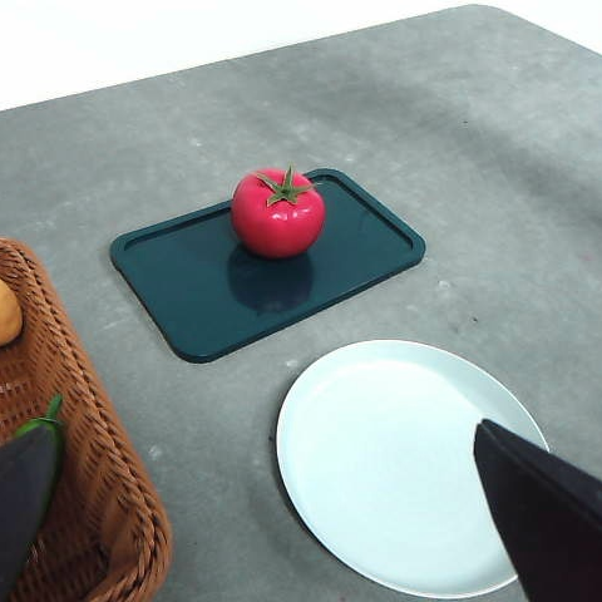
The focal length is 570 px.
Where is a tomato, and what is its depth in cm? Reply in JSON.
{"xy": [279, 213], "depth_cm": 48.1}
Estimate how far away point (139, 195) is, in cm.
58.3
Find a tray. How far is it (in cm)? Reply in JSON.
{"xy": [183, 289], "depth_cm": 48.9}
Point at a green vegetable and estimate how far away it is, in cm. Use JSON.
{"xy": [54, 408], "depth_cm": 36.0}
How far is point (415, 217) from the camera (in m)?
0.589
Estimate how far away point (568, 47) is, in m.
0.937
